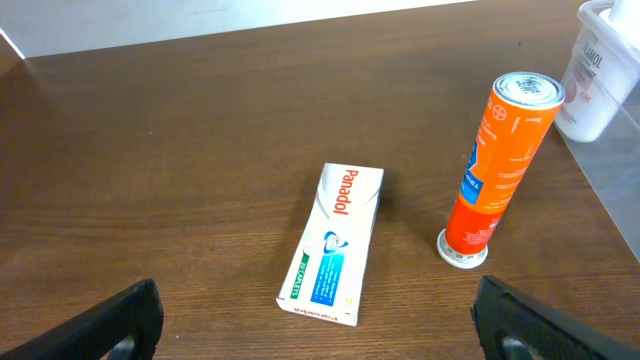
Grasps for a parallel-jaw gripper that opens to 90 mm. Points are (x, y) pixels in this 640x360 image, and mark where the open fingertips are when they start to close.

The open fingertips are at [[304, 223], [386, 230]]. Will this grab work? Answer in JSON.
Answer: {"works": true}

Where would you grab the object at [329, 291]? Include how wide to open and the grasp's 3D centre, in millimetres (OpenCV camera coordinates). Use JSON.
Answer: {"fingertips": [[298, 234], [386, 249]], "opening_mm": 69, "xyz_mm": [15, 46, 248]}

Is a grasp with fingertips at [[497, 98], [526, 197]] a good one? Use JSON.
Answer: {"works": true}

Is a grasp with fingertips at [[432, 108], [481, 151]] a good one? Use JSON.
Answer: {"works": false, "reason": "finger_hits_object"}

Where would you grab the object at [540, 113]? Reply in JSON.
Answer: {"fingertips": [[484, 99], [548, 196]]}

